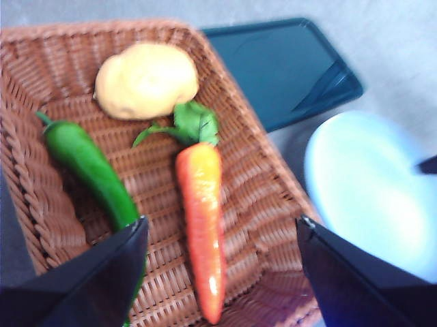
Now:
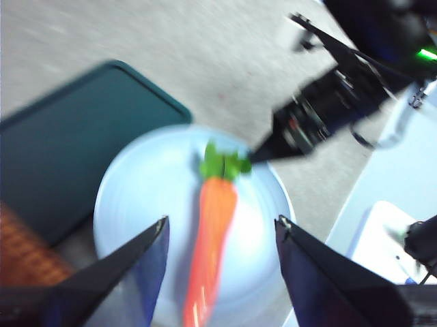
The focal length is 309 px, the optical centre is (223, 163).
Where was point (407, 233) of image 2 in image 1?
out of view
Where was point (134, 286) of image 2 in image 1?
on the gripper
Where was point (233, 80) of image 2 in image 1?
[401, 74]
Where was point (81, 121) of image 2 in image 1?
[275, 56]
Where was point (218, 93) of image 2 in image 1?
[386, 80]
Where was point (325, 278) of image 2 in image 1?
on the gripper
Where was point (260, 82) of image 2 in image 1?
[424, 85]
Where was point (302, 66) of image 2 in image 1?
out of view
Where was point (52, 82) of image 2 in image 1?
[257, 17]
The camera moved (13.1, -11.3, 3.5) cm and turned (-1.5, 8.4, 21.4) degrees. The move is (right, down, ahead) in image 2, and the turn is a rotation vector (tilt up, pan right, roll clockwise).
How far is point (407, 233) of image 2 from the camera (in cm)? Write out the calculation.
Same point in image 1: out of view, so can't triangulate
Estimated depth ≈ 45.1 cm
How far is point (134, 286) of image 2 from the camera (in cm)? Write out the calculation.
Same point in image 1: it moves with the camera, so can't triangulate
Estimated depth ≈ 9.0 cm
